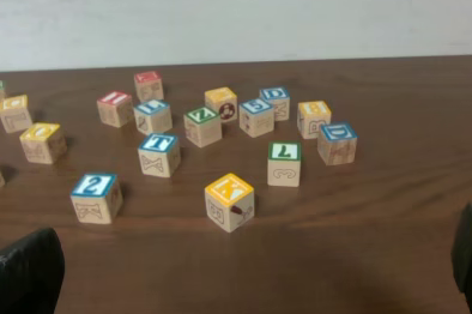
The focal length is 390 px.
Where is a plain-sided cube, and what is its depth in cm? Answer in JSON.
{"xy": [230, 209], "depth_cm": 30.5}
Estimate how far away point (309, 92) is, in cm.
53.0
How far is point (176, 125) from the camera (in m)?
0.46
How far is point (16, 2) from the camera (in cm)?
55.2
